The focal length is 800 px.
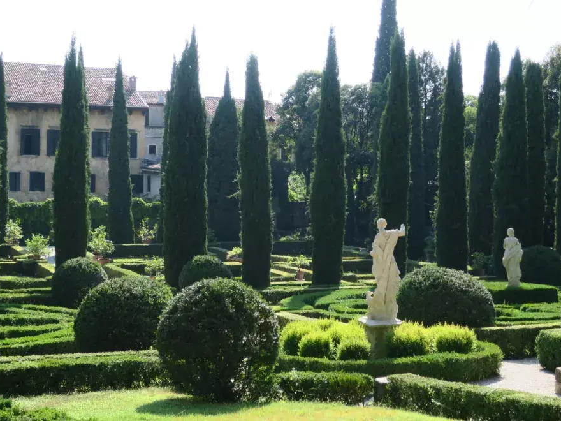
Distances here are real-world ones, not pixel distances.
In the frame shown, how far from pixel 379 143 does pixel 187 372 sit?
1854cm

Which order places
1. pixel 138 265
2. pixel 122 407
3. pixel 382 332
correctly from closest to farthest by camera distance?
pixel 122 407 < pixel 382 332 < pixel 138 265

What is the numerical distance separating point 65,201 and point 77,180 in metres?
0.81

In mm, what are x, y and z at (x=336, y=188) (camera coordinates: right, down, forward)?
(1891, -737, 26780)

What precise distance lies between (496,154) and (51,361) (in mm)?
23422

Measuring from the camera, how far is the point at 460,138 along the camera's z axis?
98.0ft

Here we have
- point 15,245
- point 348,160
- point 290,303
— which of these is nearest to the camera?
point 290,303

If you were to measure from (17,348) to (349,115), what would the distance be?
34.4m

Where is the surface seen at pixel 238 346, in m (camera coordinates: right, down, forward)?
(-0.57, 1.82, 10.68)

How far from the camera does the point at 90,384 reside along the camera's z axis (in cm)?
1235

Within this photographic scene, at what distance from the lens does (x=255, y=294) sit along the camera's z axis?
11.3 m

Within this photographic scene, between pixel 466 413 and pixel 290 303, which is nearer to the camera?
pixel 466 413

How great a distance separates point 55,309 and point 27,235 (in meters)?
24.7

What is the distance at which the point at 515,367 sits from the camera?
15057 millimetres

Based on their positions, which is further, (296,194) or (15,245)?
(296,194)

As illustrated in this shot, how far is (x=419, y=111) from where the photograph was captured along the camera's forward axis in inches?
1527

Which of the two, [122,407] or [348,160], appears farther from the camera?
[348,160]

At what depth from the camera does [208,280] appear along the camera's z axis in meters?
11.4

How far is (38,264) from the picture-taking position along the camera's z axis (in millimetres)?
29219

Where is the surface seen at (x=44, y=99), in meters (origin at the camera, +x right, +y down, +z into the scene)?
(-14.15, -6.65, 47.74)

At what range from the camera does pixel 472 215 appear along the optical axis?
34.3 m

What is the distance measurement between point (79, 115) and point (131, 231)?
49.0ft

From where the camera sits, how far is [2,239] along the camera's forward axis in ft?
126
